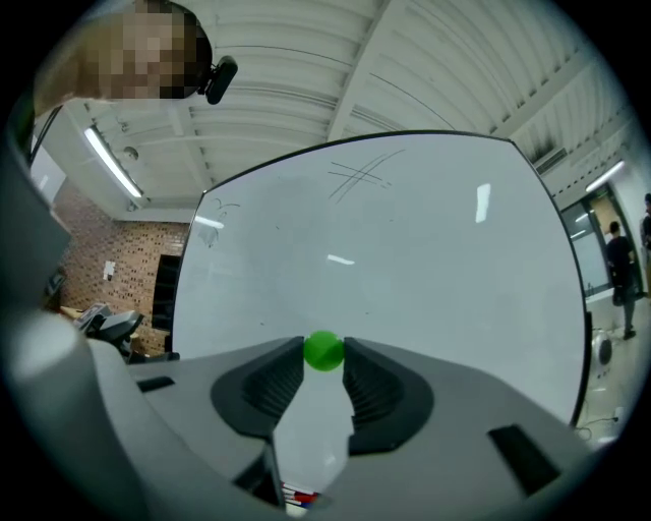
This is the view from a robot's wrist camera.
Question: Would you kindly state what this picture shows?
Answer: The picture shows a wide-angle view of a robotic gripper with a round green object between its dark fingers, in front of a large whiteboard in an indoor room with people nearby.

Question: If I'm looking through this camera, how far away is the spot at pixel 195,252? Roughly is fine.
Answer: 41 centimeters

Question: Compute the depth of the spot at pixel 417,248 in camera coordinates. Roughly is fine.
Answer: 24 centimeters

Question: how far away is the small green magnet at 326,350 from the spot at pixel 421,323
Roughly is fine.
Answer: 19 centimeters

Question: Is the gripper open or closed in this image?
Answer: Partly closed, with its fingers on either side of an object.

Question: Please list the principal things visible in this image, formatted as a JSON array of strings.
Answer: ["whiteboard", "gripper", "round green object", "people", "brick wall", "ceiling lights", "white ceiling", "doorway"]

